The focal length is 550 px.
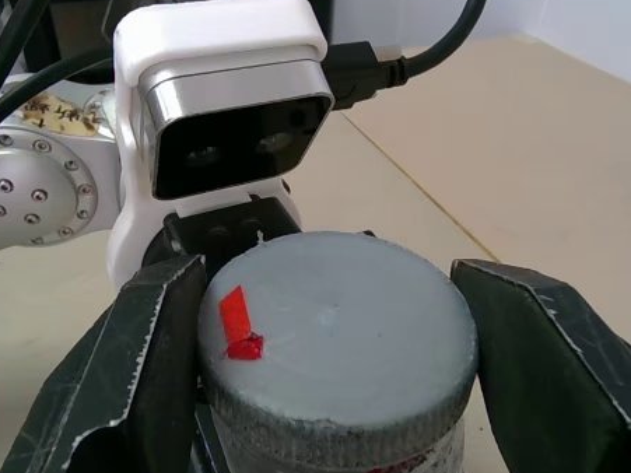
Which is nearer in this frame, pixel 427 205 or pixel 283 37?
pixel 283 37

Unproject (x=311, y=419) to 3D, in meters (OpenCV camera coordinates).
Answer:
(-0.001, 0.025, 0.075)

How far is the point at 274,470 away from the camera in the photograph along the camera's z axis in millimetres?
82

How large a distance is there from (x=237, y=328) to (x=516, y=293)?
42mm

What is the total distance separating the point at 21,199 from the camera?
0.199m

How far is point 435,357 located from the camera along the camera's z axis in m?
0.084

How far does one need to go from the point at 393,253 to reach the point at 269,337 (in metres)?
0.032

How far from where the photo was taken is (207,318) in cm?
9.1

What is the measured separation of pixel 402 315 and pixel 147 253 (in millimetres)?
94

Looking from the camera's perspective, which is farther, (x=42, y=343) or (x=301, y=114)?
(x=42, y=343)

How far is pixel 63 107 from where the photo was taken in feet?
0.658

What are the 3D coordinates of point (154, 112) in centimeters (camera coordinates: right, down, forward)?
(-3.3, -2.6, 11.3)

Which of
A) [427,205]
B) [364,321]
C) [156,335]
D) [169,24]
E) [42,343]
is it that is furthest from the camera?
[427,205]

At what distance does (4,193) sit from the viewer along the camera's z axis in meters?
0.197

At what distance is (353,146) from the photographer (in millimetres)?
547

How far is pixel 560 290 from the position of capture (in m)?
0.078

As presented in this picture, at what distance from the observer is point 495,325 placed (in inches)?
3.43

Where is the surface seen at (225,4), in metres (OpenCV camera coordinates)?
(-0.020, -0.051, 0.119)

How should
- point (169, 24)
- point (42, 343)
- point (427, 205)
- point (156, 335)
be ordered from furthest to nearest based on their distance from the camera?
point (427, 205) → point (42, 343) → point (169, 24) → point (156, 335)

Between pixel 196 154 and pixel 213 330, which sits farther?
pixel 196 154

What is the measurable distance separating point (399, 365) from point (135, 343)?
38 millimetres
